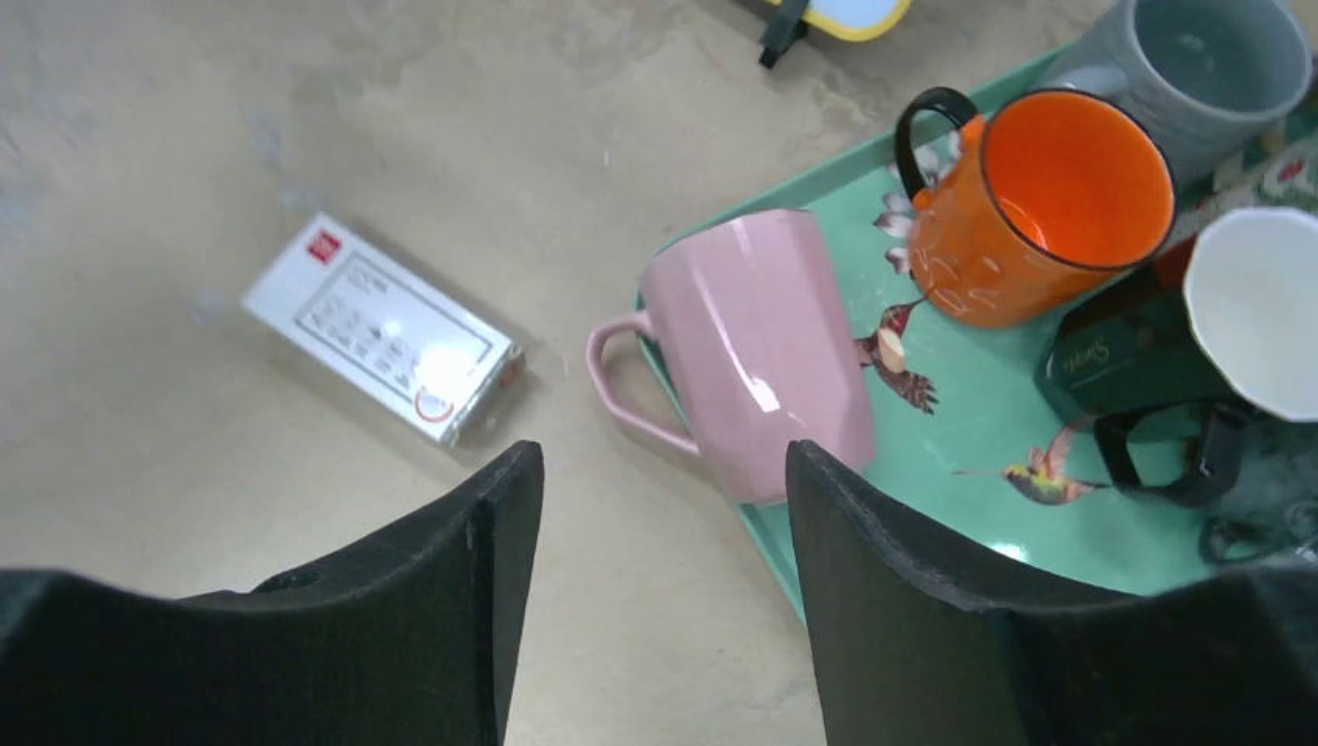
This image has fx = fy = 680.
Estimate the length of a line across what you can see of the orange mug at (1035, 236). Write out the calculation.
Actual size ≈ 10.0 cm
Edges: (1035, 90), (1035, 316)
Size in the image = 316 - 90 = 226 px
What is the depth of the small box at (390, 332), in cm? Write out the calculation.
Actual size ≈ 11.3 cm
Edges: (280, 256), (483, 397)
Size in the image = √((483 - 280)² + (397 - 256)²) = 247 px
Distance = focal length · actual size / size in the image = 680 · 11.3 / 247 = 31.1 cm
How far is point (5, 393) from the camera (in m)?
0.308
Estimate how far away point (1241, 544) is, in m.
0.294
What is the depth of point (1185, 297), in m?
0.244
